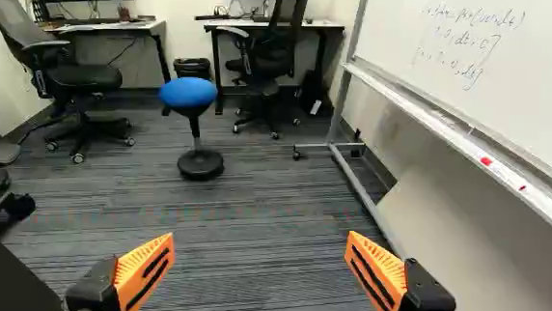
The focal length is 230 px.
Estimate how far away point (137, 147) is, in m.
1.902
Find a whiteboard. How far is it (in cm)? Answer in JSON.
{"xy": [459, 17], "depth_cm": 68.9}
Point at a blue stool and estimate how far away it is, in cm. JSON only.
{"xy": [189, 95], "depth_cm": 122.3}
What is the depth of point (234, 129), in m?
2.084
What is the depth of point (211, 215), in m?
1.339
